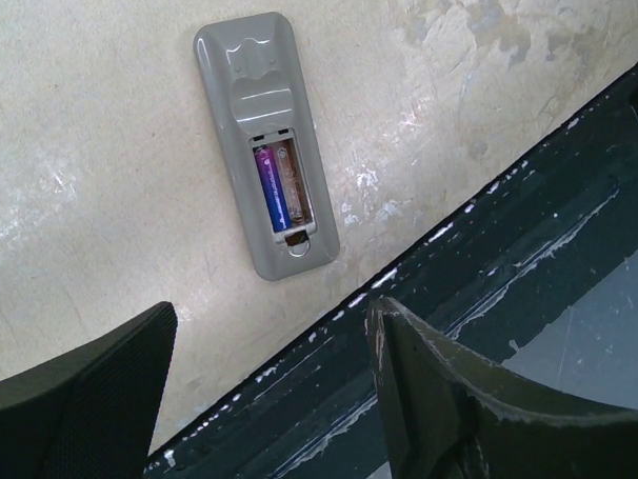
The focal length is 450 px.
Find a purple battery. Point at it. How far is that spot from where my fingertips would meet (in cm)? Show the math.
Where the fingertips would meet: at (277, 304), depth ≈ 14.8 cm
Purple battery: at (271, 184), depth ≈ 23.0 cm
Forward = object depth - fingertip depth = 23.0 - 14.8 = 8.2 cm
Right of the fingertips ≈ -0.8 cm
Down from the fingertips ≈ -4.7 cm
Straight-line distance = √(forward² + right² + down²) = √(8.2² + (-0.8)² + (-4.7)²) = 9.5 cm
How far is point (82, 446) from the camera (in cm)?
8.6
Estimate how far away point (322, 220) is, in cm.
24.2
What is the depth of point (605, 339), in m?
0.335
